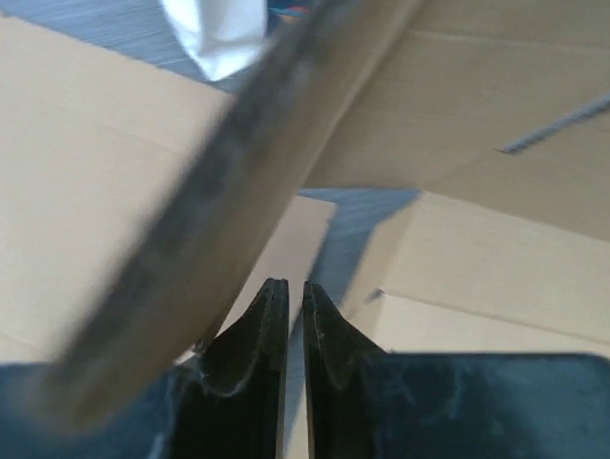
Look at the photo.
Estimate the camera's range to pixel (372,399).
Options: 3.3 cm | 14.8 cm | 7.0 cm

3.3 cm

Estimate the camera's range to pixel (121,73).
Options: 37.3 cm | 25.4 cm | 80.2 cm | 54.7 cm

37.3 cm

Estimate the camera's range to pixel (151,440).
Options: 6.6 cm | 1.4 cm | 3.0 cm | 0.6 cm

3.0 cm

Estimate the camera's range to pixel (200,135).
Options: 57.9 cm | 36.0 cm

36.0 cm

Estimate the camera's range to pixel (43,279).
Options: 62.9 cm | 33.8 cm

33.8 cm

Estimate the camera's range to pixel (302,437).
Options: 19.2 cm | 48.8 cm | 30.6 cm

30.6 cm

